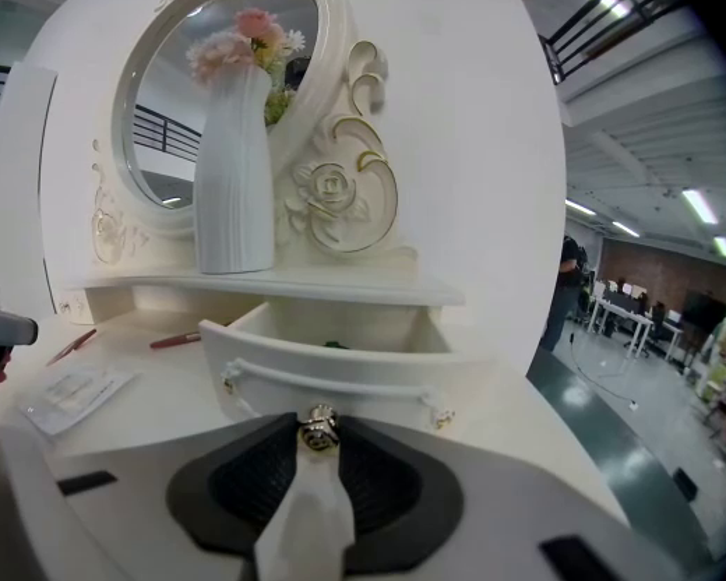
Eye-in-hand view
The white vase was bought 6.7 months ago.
Q1. Check which of point 487,418 and point 508,225 is farther from the camera.
A1. point 508,225

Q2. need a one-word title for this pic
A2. Vanity

Q3. what depth is the drawer located at 346,369 at
(Unit: centimetres) Digits only.
A3. 10.0

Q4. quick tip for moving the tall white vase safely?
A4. grip gently, keep it upright

Q5. How far would I have to move to get from point 487,418 to the dressing table located at 500,422 in a straight line, in centimetres? Digits only.
A5. 1.2

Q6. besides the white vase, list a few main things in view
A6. mirror, flowers, open drawer, red pens

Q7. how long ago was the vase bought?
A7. The vase was bought 6.7 months ago.

